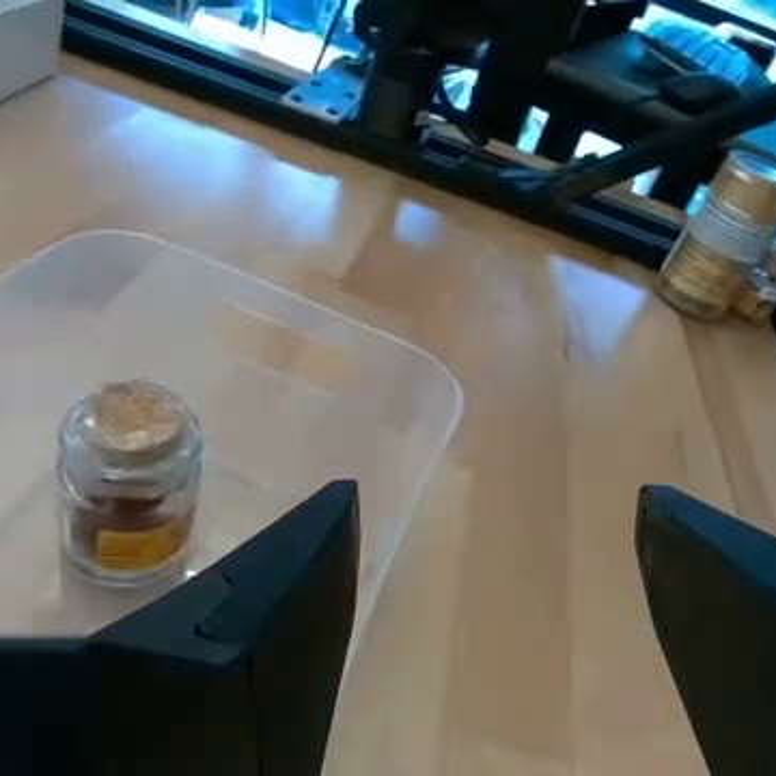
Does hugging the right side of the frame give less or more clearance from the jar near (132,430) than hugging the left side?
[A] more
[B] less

A

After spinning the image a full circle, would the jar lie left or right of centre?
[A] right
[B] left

B

